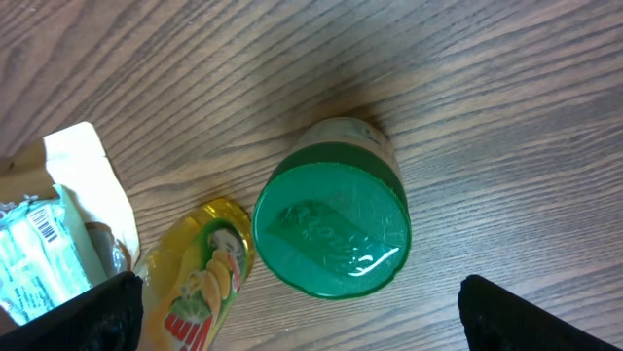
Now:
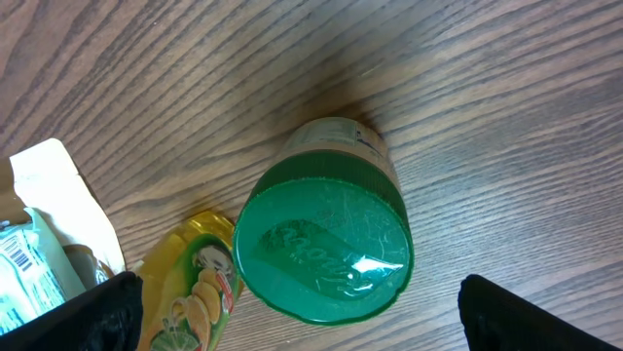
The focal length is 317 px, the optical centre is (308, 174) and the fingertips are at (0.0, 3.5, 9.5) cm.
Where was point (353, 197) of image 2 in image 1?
[362, 182]
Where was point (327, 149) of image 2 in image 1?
[340, 142]
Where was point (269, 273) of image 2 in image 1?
[282, 248]
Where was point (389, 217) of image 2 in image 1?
[392, 202]
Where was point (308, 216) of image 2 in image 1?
[321, 197]
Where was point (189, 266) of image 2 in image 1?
[204, 245]
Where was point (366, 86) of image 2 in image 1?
[377, 91]
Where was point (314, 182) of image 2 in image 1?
[329, 167]
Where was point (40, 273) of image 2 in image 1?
[64, 245]
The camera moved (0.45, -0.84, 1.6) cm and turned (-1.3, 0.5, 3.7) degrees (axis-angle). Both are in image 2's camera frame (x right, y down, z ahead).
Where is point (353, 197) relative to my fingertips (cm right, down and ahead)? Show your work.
Match in image 1: (362, 182)
Lens distortion: small
Without the rotation = (362, 182) rotated by (1.3, -0.5, -3.7) degrees = (359, 171)
Disparity in y = 171 - 197 = -26 px
Pixels from centre = 171 - 174 = -3 px
Depth = (focal length * move down - pixels from centre * move ahead) / disparity = (317 * (-0.84) - (-3) * 1.6) / (-26) = (-266.28 - (-4.8)) / (-26) = -261.48 / (-26) = 10.1 cm
Right of the camera = (x - centre x) * depth / focal length = (353 - 308) * 10.1 / 317 = 1.4 cm
Down from the camera = (y - centre y) * depth / focal length = (197 - 174) * 10.1 / 317 = 0.7 cm
Offset = (right, down, depth) - fingertips = (1.4, 0.7, 10.1) - (0.0, 3.5, 9.5) = (1.4, -2.8, 0.6) cm
Between the fingers? no
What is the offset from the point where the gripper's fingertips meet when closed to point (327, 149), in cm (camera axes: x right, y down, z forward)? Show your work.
Match in image 1: (340, 142)
Lens distortion: small
Without the rotation = (340, 142) rotated by (1.3, -0.5, -3.7) degrees = (335, 133)
Disparity in y = 133 - 149 = -16 px
Pixels from centre = 133 - 174 = -41 px
Depth = (focal length * move down - pixels from centre * move ahead) / disparity = (317 * (-0.84) - (-41) * 1.6) / (-16) = (-266.28 - (-65.6)) / (-16) = -200.68 / (-16) = 12.5 cm
Right of the camera = (x - centre x) * depth / focal length = (327 - 308) * 12.5 / 317 = 0.7 cm
Down from the camera = (y - centre y) * depth / focal length = (149 - 174) * 12.5 / 317 = -1.0 cm
Offset = (right, down, depth) - fingertips = (0.7, -1.0, 12.5) - (0.0, 3.5, 9.5) = (0.7, -4.5, 3.0) cm
Between the fingers? no
